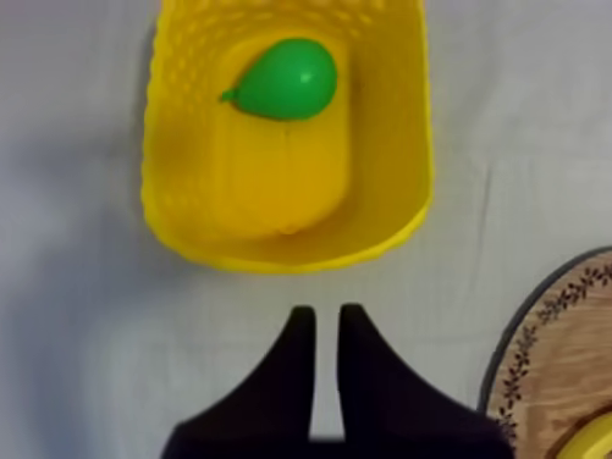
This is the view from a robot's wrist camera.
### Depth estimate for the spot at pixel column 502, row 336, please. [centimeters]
40.5 cm

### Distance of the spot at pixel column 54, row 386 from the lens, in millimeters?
394 mm

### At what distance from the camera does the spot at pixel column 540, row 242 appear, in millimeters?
409 mm

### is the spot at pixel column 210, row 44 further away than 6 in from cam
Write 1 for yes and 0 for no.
1

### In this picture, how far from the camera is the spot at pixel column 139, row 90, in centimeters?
40.2 cm

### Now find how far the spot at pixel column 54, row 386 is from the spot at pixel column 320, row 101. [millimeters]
360 mm

